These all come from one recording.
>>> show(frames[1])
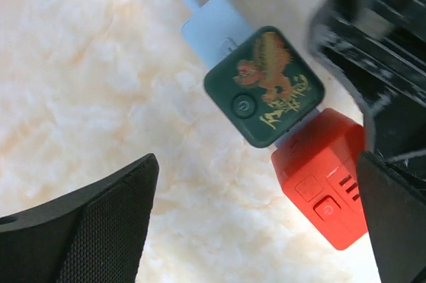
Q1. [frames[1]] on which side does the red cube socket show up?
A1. Right.

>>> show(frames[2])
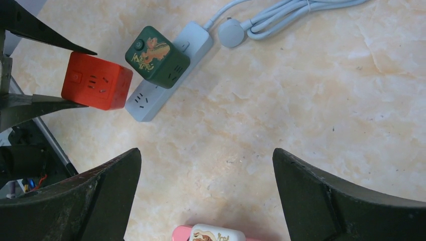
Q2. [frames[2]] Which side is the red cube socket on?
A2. Left.

